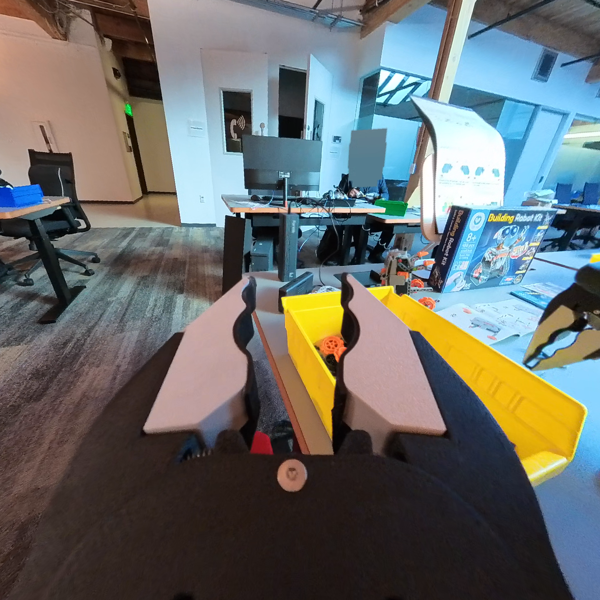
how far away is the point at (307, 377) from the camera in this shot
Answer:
Maybe 13.3 inches.
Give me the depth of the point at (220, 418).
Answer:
I'd say 2.6 inches.
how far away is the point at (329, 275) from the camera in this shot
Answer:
The camera is 30.2 inches from the point at (329, 275).
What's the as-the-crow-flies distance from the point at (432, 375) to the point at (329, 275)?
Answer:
About 27.6 inches apart.
